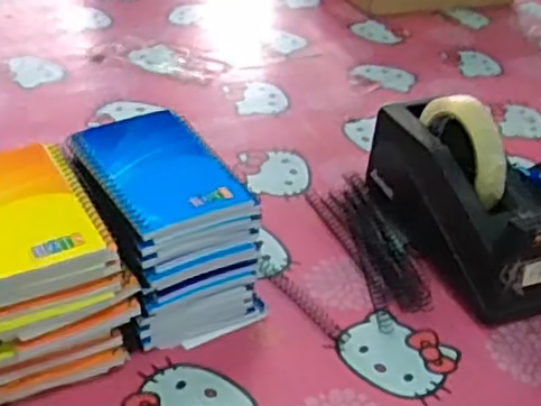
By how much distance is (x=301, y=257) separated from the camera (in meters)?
0.62

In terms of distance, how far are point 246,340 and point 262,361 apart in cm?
2.3

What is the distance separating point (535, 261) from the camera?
53.7 cm

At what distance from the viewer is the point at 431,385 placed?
51.7 cm

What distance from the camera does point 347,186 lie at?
69.5cm

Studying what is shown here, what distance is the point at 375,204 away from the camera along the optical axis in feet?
2.18

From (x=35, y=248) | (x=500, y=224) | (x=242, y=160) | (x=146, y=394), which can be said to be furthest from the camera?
(x=242, y=160)

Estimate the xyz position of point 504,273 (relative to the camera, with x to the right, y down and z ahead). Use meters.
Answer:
(0.175, 0.052, 0.539)

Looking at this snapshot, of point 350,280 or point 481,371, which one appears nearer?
point 481,371

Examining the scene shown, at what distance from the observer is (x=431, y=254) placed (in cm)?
60.8

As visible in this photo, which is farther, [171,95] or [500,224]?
[171,95]

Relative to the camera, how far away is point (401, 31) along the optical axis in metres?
1.03

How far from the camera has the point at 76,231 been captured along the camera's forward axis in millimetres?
459

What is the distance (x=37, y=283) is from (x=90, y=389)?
9.5 cm

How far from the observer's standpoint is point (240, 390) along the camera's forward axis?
1.637 feet

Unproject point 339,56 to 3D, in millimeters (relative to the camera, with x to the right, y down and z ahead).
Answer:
(89, -188, 936)

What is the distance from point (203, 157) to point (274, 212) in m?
0.14

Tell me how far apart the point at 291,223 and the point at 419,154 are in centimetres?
12.9

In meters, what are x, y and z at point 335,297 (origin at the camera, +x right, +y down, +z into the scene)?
(0.052, 0.076, 0.582)

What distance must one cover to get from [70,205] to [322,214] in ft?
0.84

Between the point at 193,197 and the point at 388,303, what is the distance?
0.18 metres

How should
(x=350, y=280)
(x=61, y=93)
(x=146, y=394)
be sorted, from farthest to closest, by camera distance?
(x=61, y=93) → (x=350, y=280) → (x=146, y=394)

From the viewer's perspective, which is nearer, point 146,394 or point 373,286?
point 146,394
